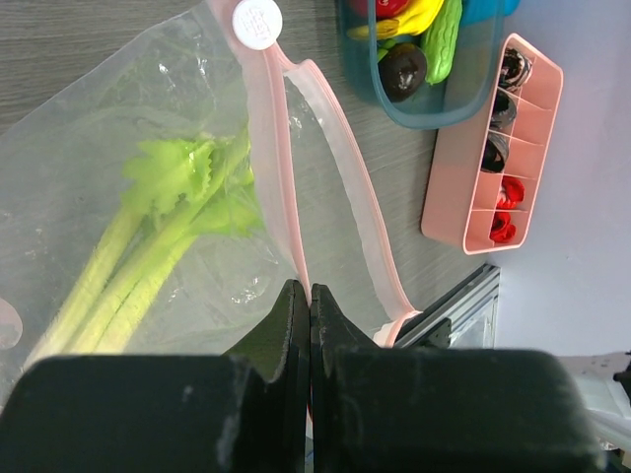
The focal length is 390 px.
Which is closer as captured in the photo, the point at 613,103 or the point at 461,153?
the point at 461,153

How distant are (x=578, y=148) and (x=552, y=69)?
0.493 feet

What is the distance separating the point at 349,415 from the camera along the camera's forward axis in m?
0.032

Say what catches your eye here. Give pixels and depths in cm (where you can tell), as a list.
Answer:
- clear bag [118, 118]
- pink zipper [285, 188]: 17.3 cm

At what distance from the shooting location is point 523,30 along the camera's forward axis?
2.195 ft

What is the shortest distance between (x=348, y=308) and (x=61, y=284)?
35.7cm

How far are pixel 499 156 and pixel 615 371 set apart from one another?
12.16 inches

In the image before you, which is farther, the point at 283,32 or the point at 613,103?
the point at 613,103

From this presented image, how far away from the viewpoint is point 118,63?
0.293m

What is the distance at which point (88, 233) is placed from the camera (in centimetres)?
30.5

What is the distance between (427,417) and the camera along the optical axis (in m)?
0.030

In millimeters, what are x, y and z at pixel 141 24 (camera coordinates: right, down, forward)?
(-136, -167, 297)

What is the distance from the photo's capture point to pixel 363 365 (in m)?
0.033

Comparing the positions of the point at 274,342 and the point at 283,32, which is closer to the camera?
the point at 274,342

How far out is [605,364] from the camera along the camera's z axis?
45.2 cm

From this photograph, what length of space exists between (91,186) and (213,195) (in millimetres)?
94

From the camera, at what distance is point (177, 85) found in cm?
32.1

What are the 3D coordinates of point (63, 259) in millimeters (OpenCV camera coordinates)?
(-197, 16, 299)
